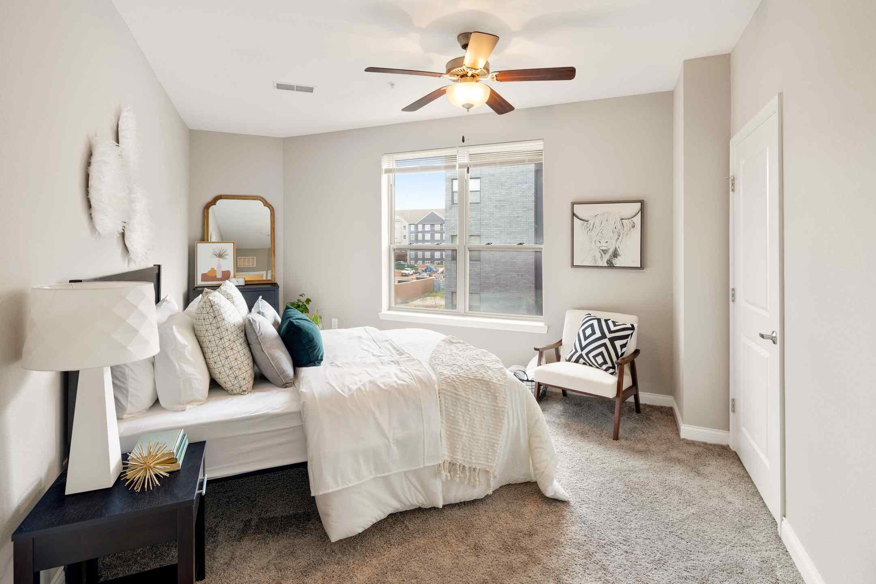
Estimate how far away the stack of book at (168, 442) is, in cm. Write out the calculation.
Edge pixels: (133, 450), (186, 450)
Physical span ~ 21.4 cm
Apparent span = 186 - 133 = 53 px
Focal length ~ 440 px
Distance = focal length * physical span / apparent span = 440 * 21.4 / 53 = 177.7 cm
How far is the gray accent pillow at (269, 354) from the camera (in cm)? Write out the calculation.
Edge pixels: (247, 314), (286, 387)
Physical span ~ 44.1 cm
Apparent span = sqrt((286 - 247)**2 + (387 - 314)**2) = 83 px
Distance = focal length * physical span / apparent span = 440 * 44.1 / 83 = 233.8 cm
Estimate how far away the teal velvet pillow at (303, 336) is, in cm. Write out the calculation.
Edge pixels: (287, 305), (315, 366)
Physical span ~ 38.3 cm
Apparent span = sqrt((315 - 287)**2 + (366 - 305)**2) = 67 px
Distance = focal length * physical span / apparent span = 440 * 38.3 / 67 = 251.5 cm
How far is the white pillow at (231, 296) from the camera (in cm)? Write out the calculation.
Edge pixels: (222, 283), (249, 311)
Physical span ~ 23.9 cm
Apparent span = sqrt((249 - 222)**2 + (311 - 283)**2) = 39 px
Distance = focal length * physical span / apparent span = 440 * 23.9 / 39 = 269.6 cm
